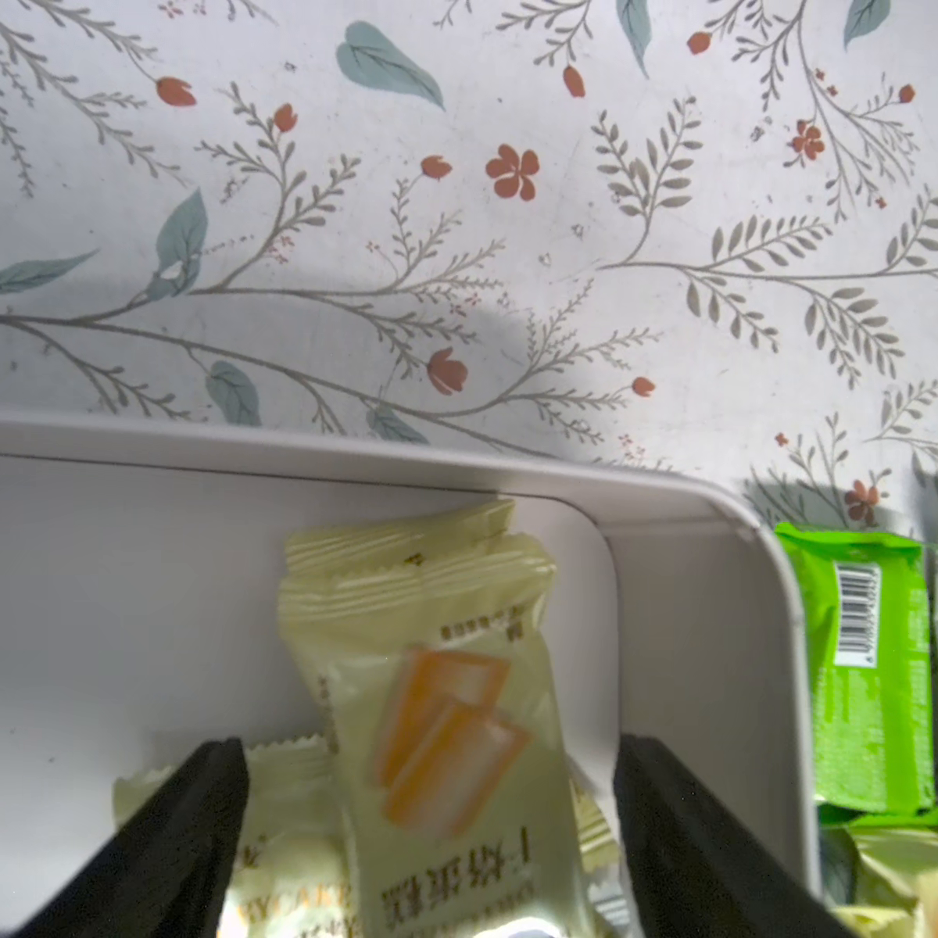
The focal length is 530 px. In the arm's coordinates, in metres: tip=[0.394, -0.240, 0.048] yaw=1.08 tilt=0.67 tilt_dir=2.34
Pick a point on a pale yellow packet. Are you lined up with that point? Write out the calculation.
Pale yellow packet: at (420, 653)
Where the gripper would land if it went straight down: (421, 766)
Error right in the picture ~ 0.000 m
Error up in the picture ~ 0.019 m
Picture right, in the arm's axes = (cos(yaw), sin(yaw)) = (cos(1.08), sin(1.08)) = (0.471, 0.882)
Picture up, in the arm's axes = (-sin(yaw), cos(yaw)) = (-0.882, 0.471)
Move = error right * picture right + error up * picture up = 0.000 * (0.471, 0.882) + 0.019 * (-0.882, 0.471) = (-0.017, 0.009) m
Target = tip + move = (0.394, -0.240) + (-0.017, 0.009) = (0.377, -0.231) m
Distance to move = sqrt((-0.017)**2 + 0.009**2) = 0.019 m
Lined up (within 0.02 m)? 0.019 < 0.02, so yes
